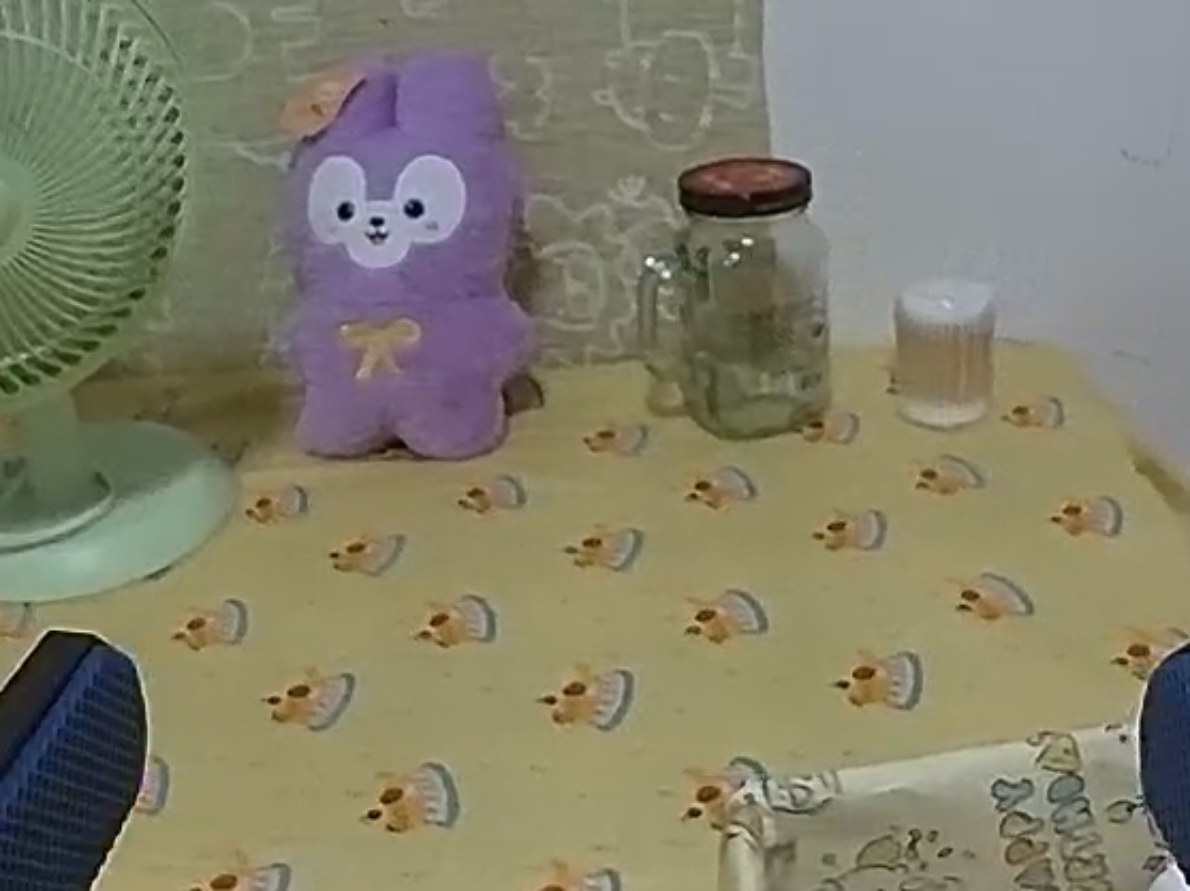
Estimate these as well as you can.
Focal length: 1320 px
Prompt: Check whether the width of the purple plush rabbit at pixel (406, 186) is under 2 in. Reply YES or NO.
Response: NO

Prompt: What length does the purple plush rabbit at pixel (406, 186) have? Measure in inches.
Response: 8.7 in

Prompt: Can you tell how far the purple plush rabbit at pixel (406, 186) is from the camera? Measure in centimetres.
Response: 70.9 cm

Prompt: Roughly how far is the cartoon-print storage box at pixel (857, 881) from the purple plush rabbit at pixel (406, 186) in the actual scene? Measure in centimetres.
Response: 47.6 cm

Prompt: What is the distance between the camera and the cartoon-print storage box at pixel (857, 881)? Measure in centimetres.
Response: 32.6 cm

